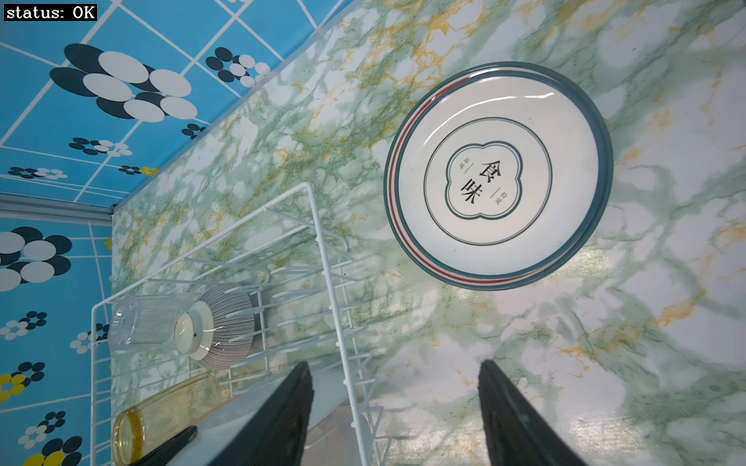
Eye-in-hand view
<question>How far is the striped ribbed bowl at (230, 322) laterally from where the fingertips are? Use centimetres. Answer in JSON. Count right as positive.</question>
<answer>{"right_cm": -21.2}</answer>
